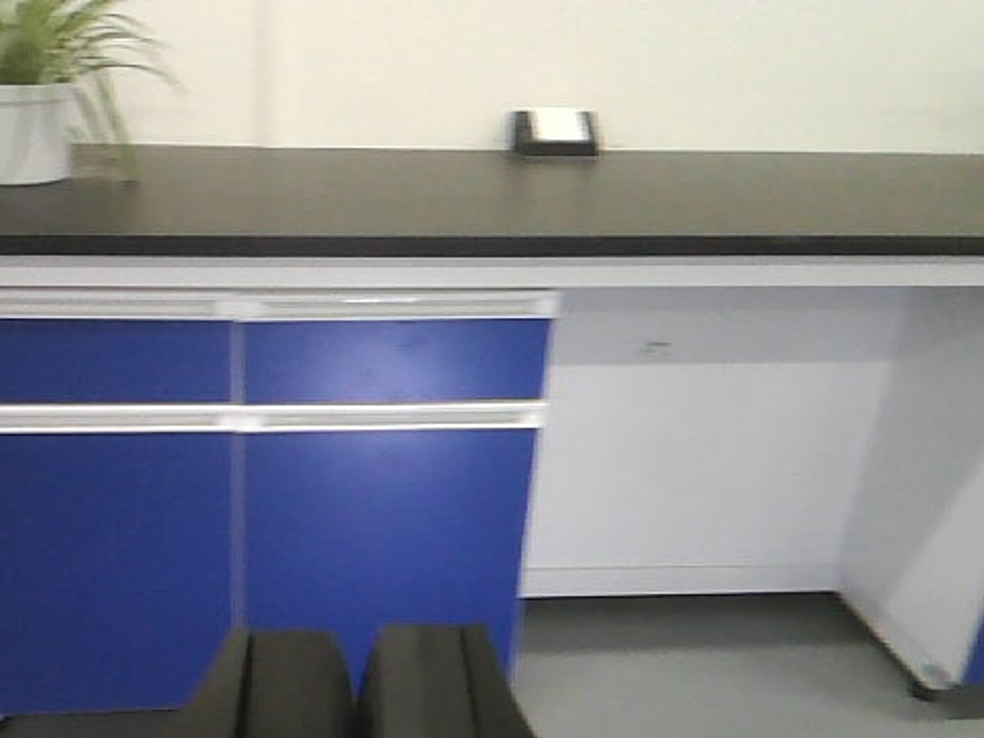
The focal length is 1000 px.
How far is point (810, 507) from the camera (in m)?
1.80
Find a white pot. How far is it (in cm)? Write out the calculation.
Location: (11, 126)
Edges: (12, 86), (12, 183)
Span in the image = 183 − 86 = 97 px
Real span ≈ 12.4 cm
Depth = focal length × real span / span in the image = 1000 × 12.4 / 97 = 127.8 cm
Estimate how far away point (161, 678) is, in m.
1.40
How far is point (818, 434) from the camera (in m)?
1.74
